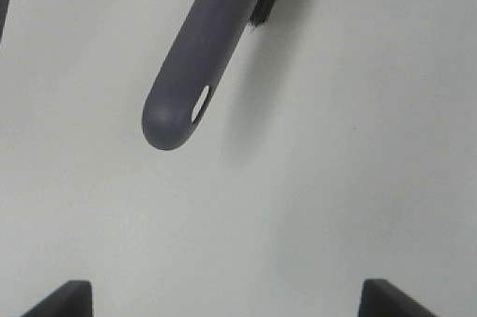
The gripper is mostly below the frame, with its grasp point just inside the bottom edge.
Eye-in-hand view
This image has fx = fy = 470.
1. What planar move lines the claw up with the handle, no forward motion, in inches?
Needs 0.3 in left and 2.2 in up to point at the handle.
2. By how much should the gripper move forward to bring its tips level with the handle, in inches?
About 5.8 in.
